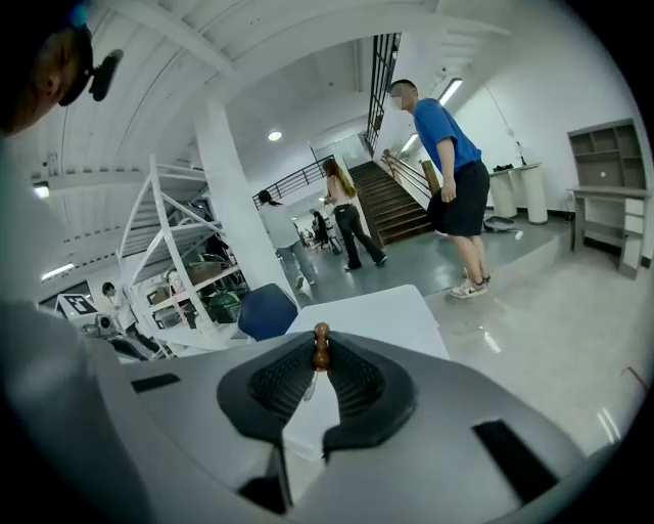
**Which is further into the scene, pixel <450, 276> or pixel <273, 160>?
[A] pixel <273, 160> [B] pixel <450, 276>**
A

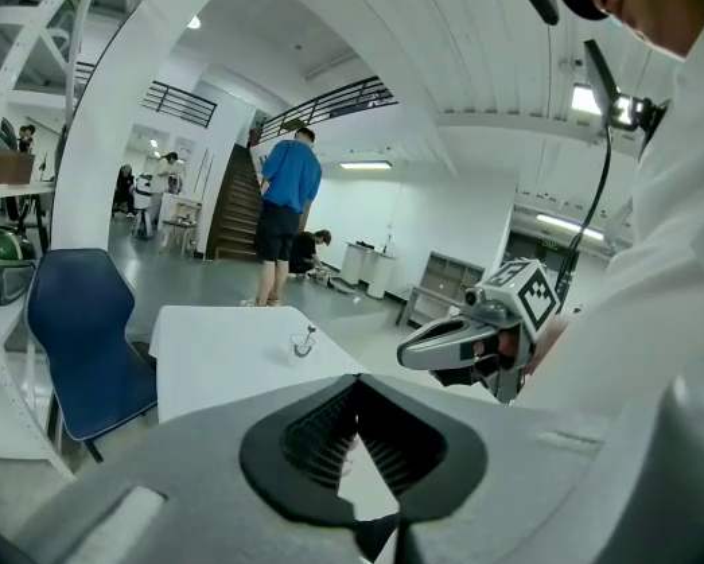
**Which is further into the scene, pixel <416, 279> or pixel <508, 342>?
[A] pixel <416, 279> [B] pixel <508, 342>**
A

